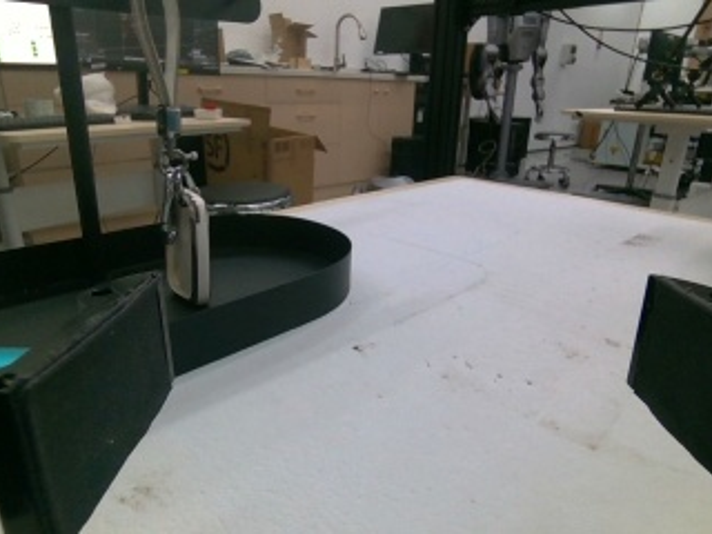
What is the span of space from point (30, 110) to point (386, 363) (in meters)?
1.66

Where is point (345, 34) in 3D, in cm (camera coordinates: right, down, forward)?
(-7.0, -160.9, 331.5)

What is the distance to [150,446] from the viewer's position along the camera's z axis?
18.3 centimetres

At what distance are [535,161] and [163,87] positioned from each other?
467.1cm

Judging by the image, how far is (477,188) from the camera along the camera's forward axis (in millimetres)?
689

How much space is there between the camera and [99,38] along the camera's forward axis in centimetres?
157.7

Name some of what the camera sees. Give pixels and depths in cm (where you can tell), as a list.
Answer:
- tray (319,268)
- key fob (188,252): 28.2 cm

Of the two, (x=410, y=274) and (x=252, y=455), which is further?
(x=410, y=274)

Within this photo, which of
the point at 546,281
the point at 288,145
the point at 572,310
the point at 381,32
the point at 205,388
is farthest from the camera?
the point at 381,32

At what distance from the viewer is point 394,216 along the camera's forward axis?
1.739 feet

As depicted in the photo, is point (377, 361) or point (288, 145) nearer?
point (377, 361)

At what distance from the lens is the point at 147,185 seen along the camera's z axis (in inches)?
76.78

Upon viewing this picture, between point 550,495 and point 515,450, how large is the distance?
0.02 meters

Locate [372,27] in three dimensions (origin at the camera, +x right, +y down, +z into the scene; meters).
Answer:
(0.120, -1.727, 3.461)

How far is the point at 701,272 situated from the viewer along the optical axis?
1.302 feet

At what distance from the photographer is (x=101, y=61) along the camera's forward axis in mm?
1605

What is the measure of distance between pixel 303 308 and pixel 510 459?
0.14 metres

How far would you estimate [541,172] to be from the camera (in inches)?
171.82
